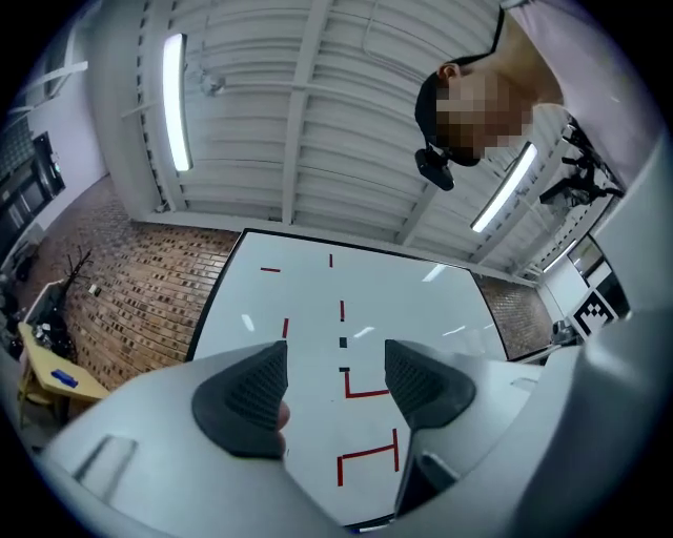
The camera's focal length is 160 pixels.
- Let me know the depth of the point at <349, 290>. Measure in centimetres. Tell me briefly.
- Looks like 51 cm.
- I'm trying to tell which is farther from the camera, the point at <198, 329> or the point at <312, 188>. Tell me briefly.
- My answer is the point at <312, 188>.
- Depth reading at the point at <297, 189>? Measure in centimetres. Tell me briefly.
- Depth: 162 cm.
- Estimate how far from the lens the point at <422, 297> is. Measure in centimetres. Tell me briefly.
- Approximately 56 cm.
